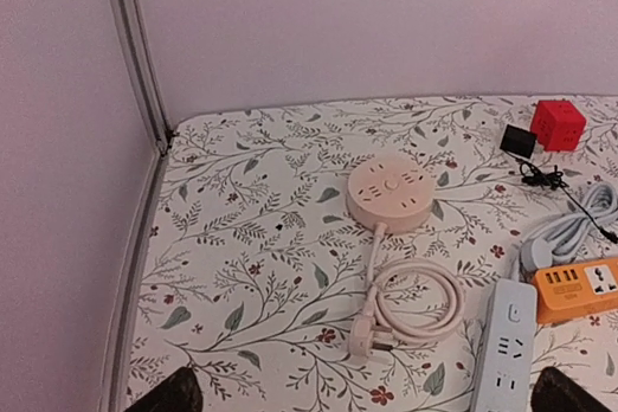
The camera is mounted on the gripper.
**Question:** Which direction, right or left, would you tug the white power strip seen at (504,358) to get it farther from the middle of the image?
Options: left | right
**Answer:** right

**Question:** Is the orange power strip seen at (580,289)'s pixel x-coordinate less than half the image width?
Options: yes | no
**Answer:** no

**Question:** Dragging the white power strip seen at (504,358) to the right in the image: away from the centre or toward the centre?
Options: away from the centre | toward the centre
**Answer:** away from the centre

